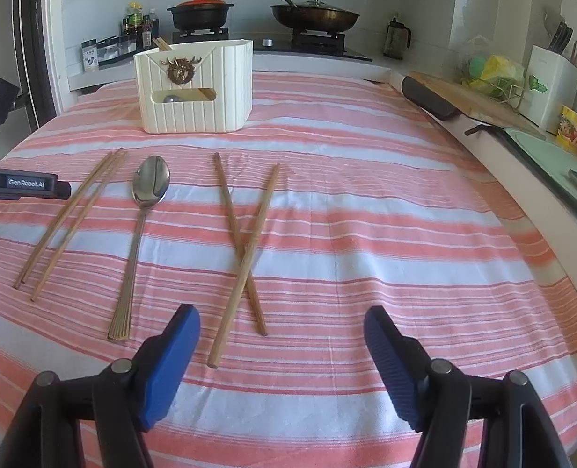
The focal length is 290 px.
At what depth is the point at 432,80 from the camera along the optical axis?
1.791 feet

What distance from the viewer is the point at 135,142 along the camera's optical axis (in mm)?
354

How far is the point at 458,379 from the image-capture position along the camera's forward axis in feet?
0.207

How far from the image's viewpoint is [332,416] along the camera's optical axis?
12.8 centimetres

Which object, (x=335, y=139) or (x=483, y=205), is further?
(x=335, y=139)

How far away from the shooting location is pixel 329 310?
18.2cm

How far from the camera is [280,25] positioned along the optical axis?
3.456ft

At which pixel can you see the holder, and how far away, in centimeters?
(196, 94), 34.0 centimeters

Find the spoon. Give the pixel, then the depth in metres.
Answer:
(149, 187), 0.253 metres

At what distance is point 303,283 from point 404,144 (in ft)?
0.995

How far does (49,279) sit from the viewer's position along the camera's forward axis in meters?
0.173

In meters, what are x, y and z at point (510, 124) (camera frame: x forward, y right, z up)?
(0.374, 0.400, 0.194)

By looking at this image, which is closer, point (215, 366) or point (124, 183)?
point (215, 366)

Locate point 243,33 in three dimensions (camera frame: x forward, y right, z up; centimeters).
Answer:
(106.9, -20.1, 91.4)

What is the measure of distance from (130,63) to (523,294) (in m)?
1.025

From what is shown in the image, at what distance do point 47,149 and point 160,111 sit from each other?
0.226 metres

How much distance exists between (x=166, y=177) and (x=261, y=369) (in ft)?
0.676

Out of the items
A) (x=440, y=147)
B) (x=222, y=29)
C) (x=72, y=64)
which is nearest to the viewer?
(x=440, y=147)

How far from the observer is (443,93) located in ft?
1.530

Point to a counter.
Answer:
(535, 186)
